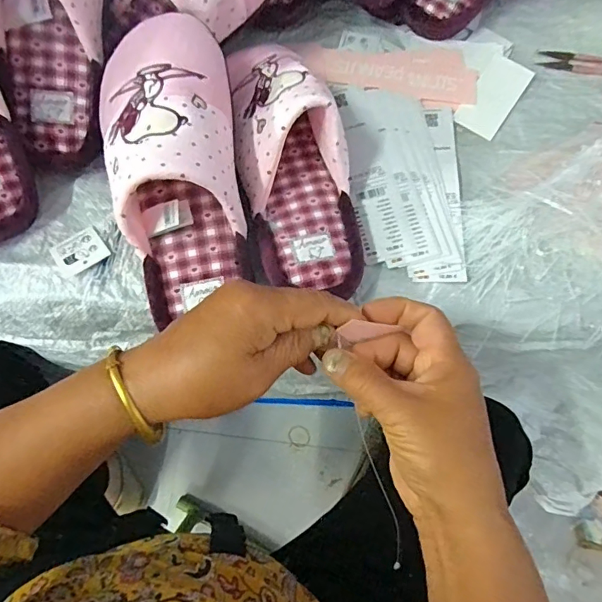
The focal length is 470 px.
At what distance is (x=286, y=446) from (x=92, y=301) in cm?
55.5

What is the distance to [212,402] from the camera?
0.851ft

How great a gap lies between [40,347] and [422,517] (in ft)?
1.236

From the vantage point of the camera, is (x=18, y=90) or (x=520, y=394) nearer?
(x=18, y=90)

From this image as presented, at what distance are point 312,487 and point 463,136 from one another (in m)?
0.638

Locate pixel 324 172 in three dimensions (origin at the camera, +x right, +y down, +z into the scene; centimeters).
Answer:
(2.0, -11.1, 40.9)

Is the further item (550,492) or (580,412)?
(550,492)

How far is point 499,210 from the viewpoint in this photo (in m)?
0.411

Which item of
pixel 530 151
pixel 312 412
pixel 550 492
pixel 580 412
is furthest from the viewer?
pixel 312 412

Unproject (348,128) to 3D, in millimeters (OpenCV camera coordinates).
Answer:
(45, -164, 449)

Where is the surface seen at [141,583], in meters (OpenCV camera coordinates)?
(-0.094, 0.167, 0.280)

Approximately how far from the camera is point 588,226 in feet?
1.306

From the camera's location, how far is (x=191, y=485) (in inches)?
32.15

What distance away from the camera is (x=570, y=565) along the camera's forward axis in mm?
799

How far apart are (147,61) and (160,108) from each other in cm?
4.7

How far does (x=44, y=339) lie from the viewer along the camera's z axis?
0.449 meters

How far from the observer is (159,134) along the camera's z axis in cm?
32.1

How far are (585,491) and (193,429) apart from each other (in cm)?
61.9

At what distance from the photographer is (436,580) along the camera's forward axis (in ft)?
0.882

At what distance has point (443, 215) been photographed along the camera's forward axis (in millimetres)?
414

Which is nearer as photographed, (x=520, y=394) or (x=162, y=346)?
(x=162, y=346)

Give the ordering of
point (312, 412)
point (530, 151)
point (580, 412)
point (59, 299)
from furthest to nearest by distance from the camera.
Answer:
point (312, 412), point (580, 412), point (530, 151), point (59, 299)

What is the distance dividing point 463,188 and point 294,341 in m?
0.243
